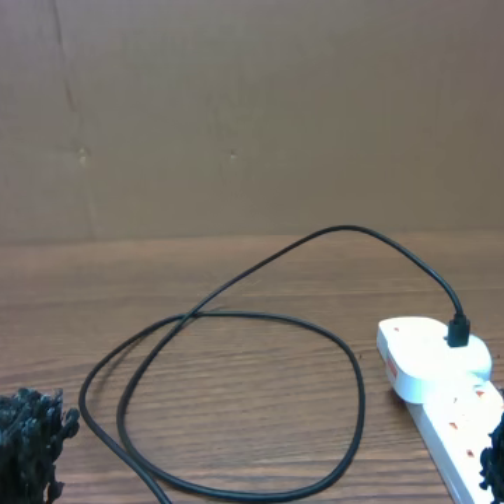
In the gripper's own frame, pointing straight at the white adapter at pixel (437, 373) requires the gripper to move down.
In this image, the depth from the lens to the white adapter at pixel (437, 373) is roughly 30.6 centimetres.
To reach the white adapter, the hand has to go right.
